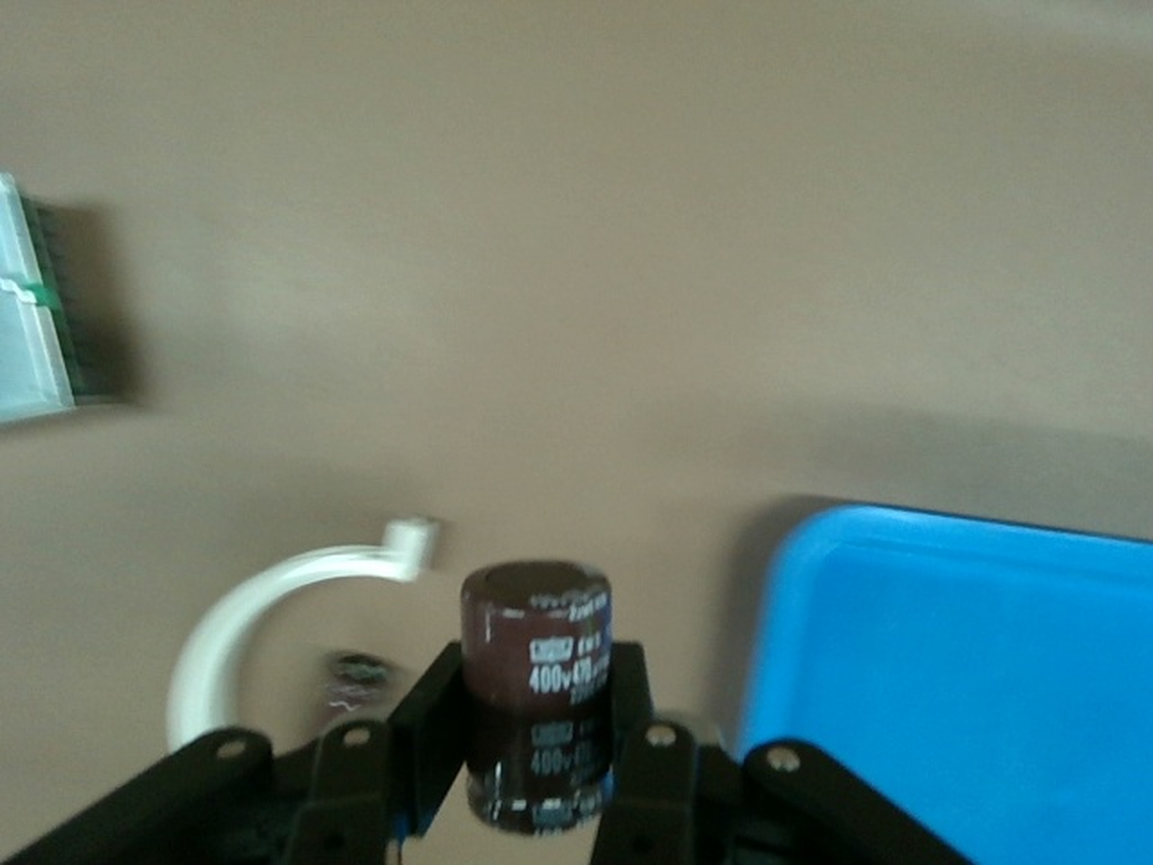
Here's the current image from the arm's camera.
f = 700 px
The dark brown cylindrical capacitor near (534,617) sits 12.5cm from the camera.
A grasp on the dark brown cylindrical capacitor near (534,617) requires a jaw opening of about 2.8cm.
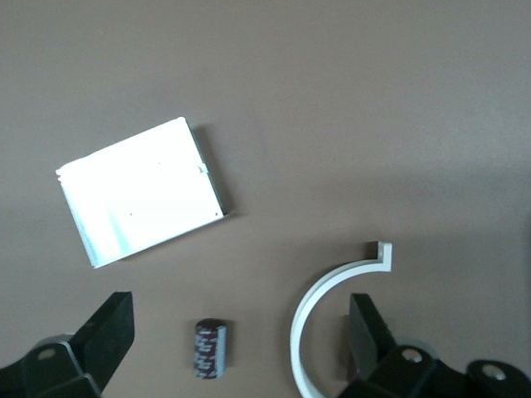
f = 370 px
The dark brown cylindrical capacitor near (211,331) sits 34.0cm from the camera.
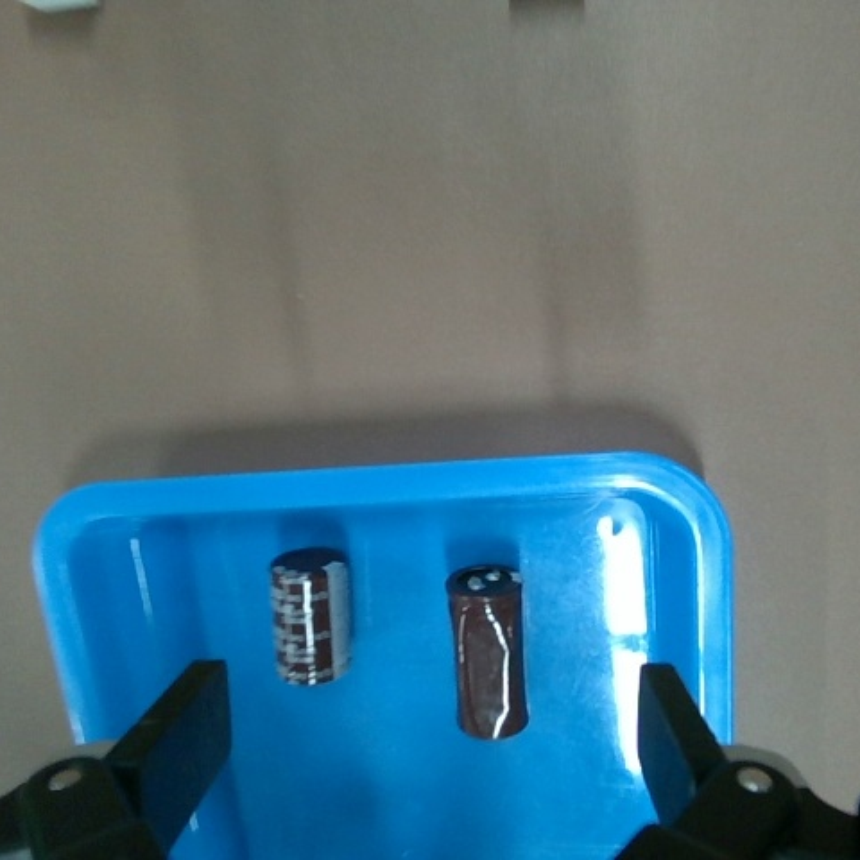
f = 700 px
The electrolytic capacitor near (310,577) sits 25.9cm from the camera.
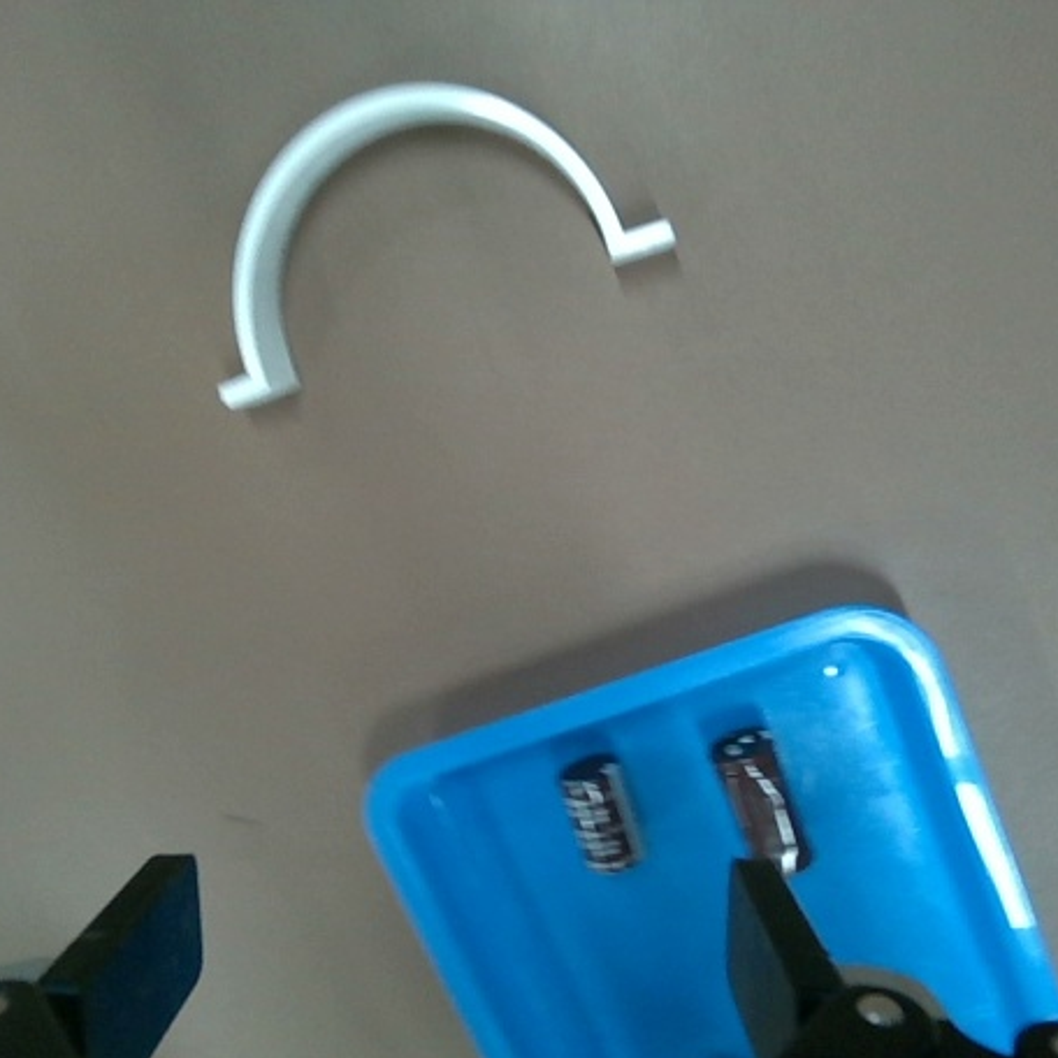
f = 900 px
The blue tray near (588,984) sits 45.8cm from the camera.
